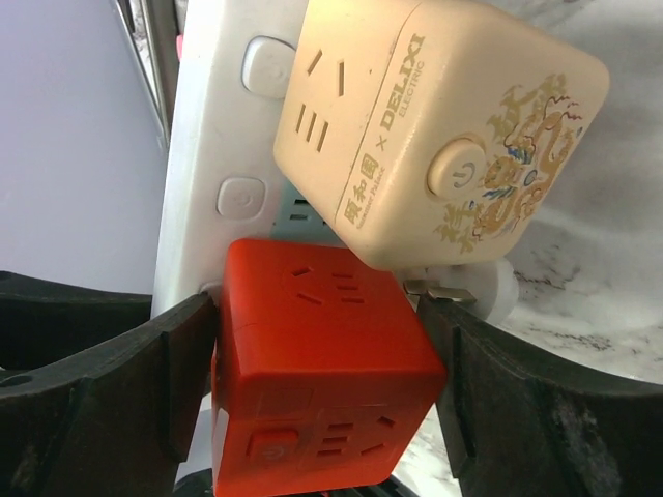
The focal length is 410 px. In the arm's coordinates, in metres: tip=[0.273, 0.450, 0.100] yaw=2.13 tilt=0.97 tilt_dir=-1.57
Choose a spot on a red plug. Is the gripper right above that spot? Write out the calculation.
Red plug: pixel (329, 375)
Where the gripper would land: (453, 246)
Offset right in the image ≈ 0.041 m (as if seen from straight overhead; perspective puts the point's pixel left of the landing spot)
Offset up in the image ≈ 0.010 m (as if seen from straight overhead; perspective puts the point's pixel below the landing spot)
Image right, in the arm's axes = (cos(yaw), sin(yaw)) = (cos(2.13), sin(2.13)) = (-0.531, 0.848)
Image up, in the arm's axes = (-sin(yaw), cos(yaw)) = (-0.848, -0.531)
Move = offset right · image right + offset up · image up = 0.041 · (-0.531, 0.848) + 0.010 · (-0.848, -0.531) = (-0.030, 0.029) m
Target = tip + move = (0.273, 0.450) + (-0.030, 0.029) = (0.243, 0.479) m
Length of the move = √((-0.030)² + 0.029²) = 0.042 m
Lined up (within 0.02 m)? 0.042 ≥ 0.02, so no
